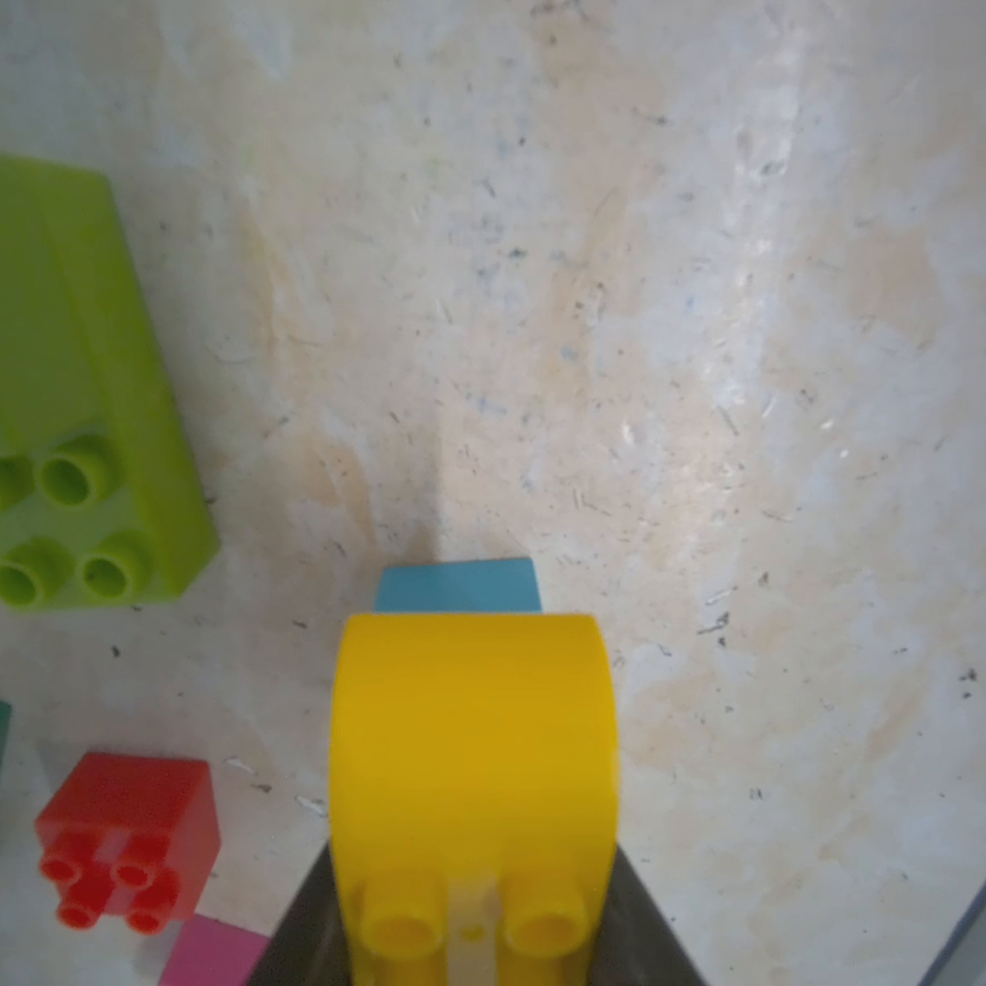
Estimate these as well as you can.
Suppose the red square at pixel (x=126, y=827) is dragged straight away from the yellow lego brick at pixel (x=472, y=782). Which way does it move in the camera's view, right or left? left
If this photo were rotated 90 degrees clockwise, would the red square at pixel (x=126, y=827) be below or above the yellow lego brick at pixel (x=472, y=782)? above
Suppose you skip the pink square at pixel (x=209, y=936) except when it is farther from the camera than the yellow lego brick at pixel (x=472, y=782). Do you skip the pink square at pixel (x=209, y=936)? no
